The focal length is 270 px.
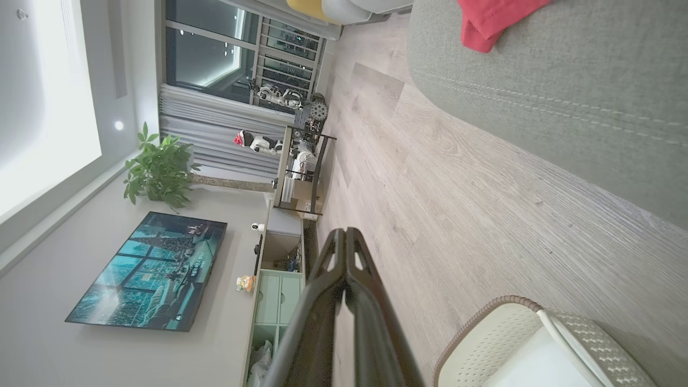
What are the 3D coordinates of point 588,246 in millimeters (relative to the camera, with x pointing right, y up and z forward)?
(398, -84, 429)

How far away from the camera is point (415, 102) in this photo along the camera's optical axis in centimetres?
110.2

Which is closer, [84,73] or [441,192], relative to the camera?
[441,192]

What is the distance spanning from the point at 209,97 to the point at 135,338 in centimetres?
286.6

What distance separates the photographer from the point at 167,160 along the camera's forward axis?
107.80 inches

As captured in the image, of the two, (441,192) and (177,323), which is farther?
(177,323)

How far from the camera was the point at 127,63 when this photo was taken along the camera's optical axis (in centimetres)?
308.6

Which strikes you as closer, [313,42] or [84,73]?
[84,73]

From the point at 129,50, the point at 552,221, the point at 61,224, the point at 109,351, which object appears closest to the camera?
the point at 552,221

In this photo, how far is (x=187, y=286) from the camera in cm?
202.7

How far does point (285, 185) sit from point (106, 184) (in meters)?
1.970

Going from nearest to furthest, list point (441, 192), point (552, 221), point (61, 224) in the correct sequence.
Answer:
point (552, 221)
point (441, 192)
point (61, 224)

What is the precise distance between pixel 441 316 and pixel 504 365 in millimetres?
277

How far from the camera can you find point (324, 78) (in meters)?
3.637

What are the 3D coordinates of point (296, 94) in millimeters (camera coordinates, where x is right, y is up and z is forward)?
(-571, 1213, 3271)

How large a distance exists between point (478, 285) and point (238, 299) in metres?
1.954

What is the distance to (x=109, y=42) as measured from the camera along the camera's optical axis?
278.0 centimetres

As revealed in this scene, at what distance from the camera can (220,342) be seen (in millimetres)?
1808

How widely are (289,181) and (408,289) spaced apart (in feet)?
6.382

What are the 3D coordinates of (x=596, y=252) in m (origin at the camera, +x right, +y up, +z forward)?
(0.400, -0.092, 0.416)

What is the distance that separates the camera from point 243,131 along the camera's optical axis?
11.352 ft

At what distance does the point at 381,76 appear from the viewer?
157.1 cm

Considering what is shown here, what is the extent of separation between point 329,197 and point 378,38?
1288 millimetres
